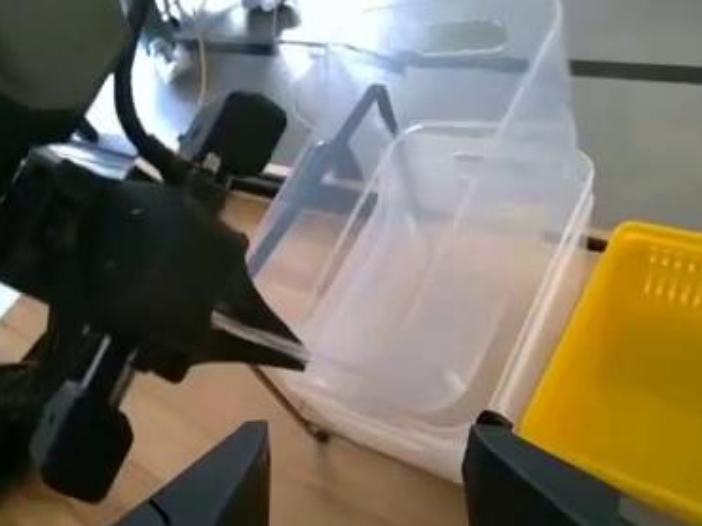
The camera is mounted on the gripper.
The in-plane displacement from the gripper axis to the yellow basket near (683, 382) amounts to 22.5 centimetres to the right and 10.6 centimetres down.
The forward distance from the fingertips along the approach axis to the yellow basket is 25.9 centimetres.
